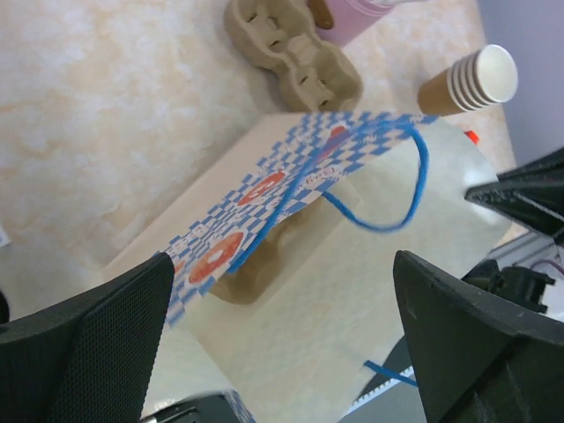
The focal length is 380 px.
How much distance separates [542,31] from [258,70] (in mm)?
609

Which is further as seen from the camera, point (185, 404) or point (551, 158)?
point (185, 404)

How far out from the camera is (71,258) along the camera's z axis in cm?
43.9

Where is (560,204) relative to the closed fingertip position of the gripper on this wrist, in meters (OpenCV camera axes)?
(0.225, -0.025, 0.155)

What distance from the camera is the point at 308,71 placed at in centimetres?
55.0

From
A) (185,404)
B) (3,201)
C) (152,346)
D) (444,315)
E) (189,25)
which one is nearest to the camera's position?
(444,315)

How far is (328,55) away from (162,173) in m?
0.28

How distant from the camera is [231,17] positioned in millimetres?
480

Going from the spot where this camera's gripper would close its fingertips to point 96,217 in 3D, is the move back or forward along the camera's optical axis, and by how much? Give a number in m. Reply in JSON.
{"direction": "forward", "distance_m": 0.305}

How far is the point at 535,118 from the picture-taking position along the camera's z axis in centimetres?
80.7

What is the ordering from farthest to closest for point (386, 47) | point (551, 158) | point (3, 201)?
point (386, 47) → point (3, 201) → point (551, 158)

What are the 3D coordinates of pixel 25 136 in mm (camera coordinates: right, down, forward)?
(-291, -85, 427)

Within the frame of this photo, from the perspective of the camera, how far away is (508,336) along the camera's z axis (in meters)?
0.07

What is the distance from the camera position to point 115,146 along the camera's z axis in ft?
1.54

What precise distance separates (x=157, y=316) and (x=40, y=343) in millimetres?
63

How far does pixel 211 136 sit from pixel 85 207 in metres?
0.18

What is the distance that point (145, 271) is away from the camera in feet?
0.39

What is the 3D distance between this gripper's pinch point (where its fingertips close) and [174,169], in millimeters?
383

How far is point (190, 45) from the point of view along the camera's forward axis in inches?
20.40

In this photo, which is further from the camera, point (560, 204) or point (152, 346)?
point (560, 204)

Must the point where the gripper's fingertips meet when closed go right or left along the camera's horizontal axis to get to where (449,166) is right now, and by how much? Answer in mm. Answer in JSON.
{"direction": "right", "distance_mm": 146}

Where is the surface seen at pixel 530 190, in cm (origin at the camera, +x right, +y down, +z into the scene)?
(20.2, -1.7, 30.7)

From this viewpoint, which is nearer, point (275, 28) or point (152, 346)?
point (152, 346)

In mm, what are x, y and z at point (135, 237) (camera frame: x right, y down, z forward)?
(-182, 32, 470)

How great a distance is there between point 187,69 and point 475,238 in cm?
41.0

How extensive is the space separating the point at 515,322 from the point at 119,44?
528 mm

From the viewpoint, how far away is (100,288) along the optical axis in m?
0.10
